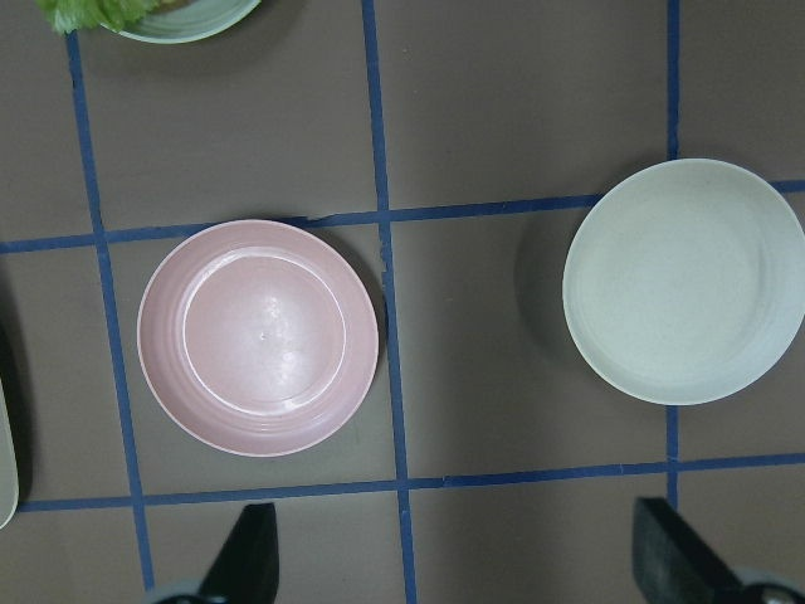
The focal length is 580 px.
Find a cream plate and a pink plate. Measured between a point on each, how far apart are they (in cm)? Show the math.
Cream plate: at (682, 281), depth ≈ 49.0 cm
Pink plate: at (258, 337), depth ≈ 50.7 cm
Gap across the image ≈ 36.4 cm
Depth gap = 50.7 − 49.0 = 1.7 cm
Straight-line distance = √(gap across the image² + depth gap²) = √(36.4² + 1.7²) = 36.4 cm
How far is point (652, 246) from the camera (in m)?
0.486
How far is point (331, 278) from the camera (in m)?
0.496
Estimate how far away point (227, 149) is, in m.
0.486
